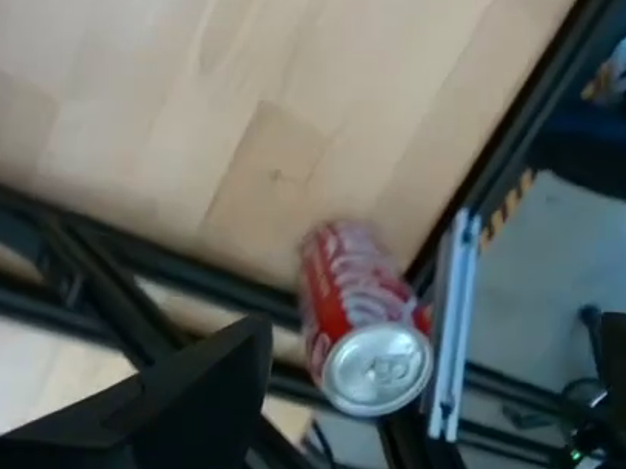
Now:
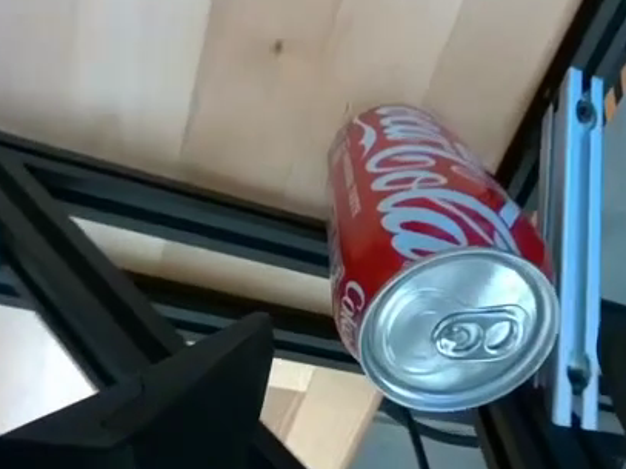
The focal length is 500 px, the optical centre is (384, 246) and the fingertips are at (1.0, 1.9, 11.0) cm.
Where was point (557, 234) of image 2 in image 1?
[441, 316]
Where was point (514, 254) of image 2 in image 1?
[411, 328]
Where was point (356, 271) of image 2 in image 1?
[326, 329]
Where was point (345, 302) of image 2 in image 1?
[318, 345]
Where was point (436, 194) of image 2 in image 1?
[372, 289]
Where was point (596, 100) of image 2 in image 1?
[474, 230]
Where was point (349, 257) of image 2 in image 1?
[322, 321]
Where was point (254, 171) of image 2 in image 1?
[245, 254]
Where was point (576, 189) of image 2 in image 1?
[456, 290]
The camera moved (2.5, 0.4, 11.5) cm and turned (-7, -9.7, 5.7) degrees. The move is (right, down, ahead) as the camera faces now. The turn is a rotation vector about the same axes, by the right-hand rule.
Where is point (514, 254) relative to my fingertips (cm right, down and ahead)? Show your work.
In image 1: (411, 328)
Lens distortion: small, but the parallax is too slight for a reliable depth
Depth ~ 12.8 cm
Right of the camera = (x - centre x) * depth / focal length = (514 - 384) * 12.8 / 500 = 3.3 cm
Down from the camera = (y - centre y) * depth / focal length = (254 - 246) * 12.8 / 500 = 0.2 cm
From the fingertips = (right, down, depth) - fingertips = (3.3, 0.2, 12.8) - (1.0, 1.9, 11.0) = (2.3, -1.7, 1.8) cm
Between the fingers? no
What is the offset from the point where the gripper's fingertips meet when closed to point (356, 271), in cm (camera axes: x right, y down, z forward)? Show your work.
In image 1: (326, 329)
Lens distortion: small
With the camera's turn undone = (326, 329) rotated by (7, 9.7, -5.7) degrees = (416, 268)
Parallax in x = 416 - 356 = 60 px
Pixels from centre = 416 - 384 = 32 px
Depth = (focal length * move right - pixels from centre * move ahead) / parallax = (500 * 2.5 - 32 * 11.5) / 60 = (1250 - 368) / 60 = 882 / 60 = 14.7 cm
Right of the camera = (x - centre x) * depth / focal length = (356 - 384) * 14.7 / 500 = -0.8 cm
Down from the camera = (y - centre y) * depth / focal length = (271 - 246) * 14.7 / 500 = 0.7 cm
From the fingertips = (right, down, depth) - fingertips = (-0.8, 0.7, 14.7) - (1.0, 1.9, 11.0) = (-1.8, -1.2, 3.7) cm
Between the fingers? no
